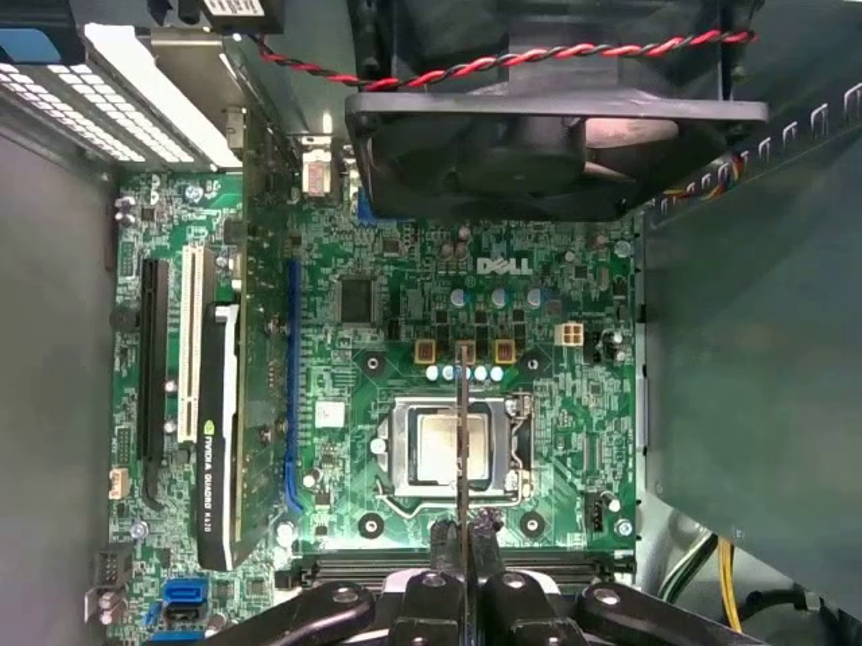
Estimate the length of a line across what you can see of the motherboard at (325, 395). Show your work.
Real size ~ 24.2 cm
Opposite edges: (113, 395), (633, 395)
Size in the image = 633 - 113 = 520 px
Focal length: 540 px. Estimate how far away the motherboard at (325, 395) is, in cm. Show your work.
Depth = focal length * real size / size in the image = 540 * 24.2 / 520 = 25.1 cm
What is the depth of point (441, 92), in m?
0.110
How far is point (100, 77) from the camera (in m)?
0.161
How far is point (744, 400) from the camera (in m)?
0.185
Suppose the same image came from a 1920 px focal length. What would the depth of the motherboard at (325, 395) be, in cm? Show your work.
Depth = focal length * real size / size in the image = 1920 * 24.2 / 520 = 89.4 cm
